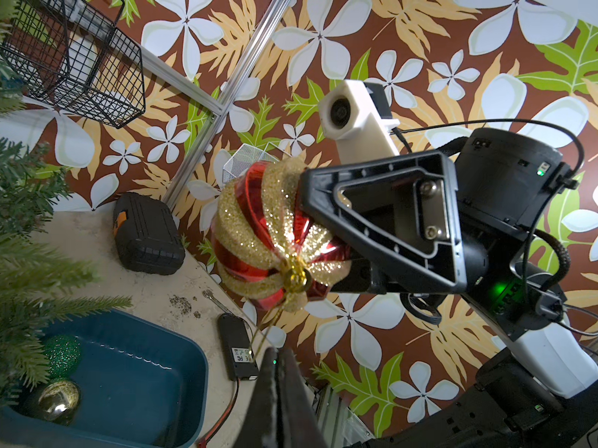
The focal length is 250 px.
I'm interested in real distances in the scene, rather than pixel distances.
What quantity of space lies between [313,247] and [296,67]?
73.9 cm

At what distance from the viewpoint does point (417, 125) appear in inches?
24.71

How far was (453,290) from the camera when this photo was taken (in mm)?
123

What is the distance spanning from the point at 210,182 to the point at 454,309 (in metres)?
0.75

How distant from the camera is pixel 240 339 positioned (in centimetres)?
58.3

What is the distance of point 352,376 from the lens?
0.69 metres

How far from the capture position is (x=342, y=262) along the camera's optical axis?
120 mm

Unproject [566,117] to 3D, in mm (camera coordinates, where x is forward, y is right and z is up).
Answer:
(550, 532, 202)

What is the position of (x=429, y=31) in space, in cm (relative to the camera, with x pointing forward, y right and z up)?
(61.4, 30.2, 42.5)

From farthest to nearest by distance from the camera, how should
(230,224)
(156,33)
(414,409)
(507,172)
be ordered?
(414,409), (156,33), (507,172), (230,224)

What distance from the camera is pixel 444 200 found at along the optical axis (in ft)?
0.42

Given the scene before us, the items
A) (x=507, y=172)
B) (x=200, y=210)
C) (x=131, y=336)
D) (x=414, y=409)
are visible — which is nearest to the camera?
(x=507, y=172)

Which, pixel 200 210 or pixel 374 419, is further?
pixel 200 210

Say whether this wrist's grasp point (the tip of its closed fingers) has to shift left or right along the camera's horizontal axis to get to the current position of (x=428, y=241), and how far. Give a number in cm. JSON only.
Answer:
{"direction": "right", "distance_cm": 6.9}

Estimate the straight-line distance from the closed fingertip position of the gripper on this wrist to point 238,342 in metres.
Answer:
0.54

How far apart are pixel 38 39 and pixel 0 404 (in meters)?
0.49

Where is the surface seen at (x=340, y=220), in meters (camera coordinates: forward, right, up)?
(0.105, 0.017, 0.001)

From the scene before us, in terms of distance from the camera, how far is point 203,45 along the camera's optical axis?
1.975ft

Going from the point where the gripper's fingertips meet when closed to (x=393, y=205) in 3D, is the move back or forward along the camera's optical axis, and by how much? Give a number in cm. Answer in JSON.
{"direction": "forward", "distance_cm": 4.4}

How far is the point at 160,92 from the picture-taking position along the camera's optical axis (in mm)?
586

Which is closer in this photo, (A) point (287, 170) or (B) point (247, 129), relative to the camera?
(A) point (287, 170)

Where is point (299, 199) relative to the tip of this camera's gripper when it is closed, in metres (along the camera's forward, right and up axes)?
(0.007, 0.008, 0.059)

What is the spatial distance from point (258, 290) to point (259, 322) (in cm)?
72.4

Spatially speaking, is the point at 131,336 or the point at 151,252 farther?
the point at 151,252

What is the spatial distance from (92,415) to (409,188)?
460mm

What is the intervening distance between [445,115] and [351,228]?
2.094 ft

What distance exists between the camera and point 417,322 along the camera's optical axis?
643mm
